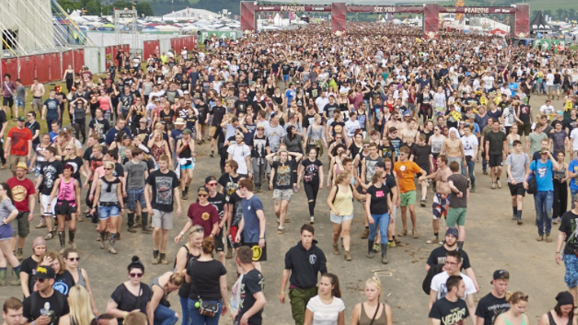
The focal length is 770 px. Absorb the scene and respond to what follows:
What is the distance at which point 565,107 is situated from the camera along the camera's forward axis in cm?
1997

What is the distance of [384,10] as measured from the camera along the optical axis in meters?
76.1

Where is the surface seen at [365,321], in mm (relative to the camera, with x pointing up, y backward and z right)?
(-1334, -6561, 650)

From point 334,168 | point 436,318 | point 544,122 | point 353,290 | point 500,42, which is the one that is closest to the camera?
point 436,318

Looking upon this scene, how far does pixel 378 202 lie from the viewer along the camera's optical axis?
11.3 m

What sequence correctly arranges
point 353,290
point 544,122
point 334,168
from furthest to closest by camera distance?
point 544,122
point 334,168
point 353,290

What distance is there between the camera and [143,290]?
719 centimetres

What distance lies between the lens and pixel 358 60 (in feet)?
126

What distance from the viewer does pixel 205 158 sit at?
19.2m

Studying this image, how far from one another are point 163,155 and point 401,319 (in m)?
4.36

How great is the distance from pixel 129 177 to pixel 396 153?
17.8 feet

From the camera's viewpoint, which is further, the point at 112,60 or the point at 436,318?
the point at 112,60

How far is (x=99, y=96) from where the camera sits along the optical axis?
1986cm

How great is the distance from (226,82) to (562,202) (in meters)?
14.2

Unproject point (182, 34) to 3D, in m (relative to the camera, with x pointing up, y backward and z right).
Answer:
(12.52, -76.73, -10.39)

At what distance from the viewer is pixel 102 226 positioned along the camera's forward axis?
1193 centimetres

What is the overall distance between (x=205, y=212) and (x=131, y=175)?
2.87 meters

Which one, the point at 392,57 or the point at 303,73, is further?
the point at 392,57

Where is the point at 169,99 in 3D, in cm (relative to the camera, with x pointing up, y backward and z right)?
(164, -2038, -308)

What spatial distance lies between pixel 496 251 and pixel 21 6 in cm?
3411

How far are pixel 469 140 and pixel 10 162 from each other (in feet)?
32.4

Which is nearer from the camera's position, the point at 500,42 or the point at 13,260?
the point at 13,260

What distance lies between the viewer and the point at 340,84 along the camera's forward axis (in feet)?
82.8
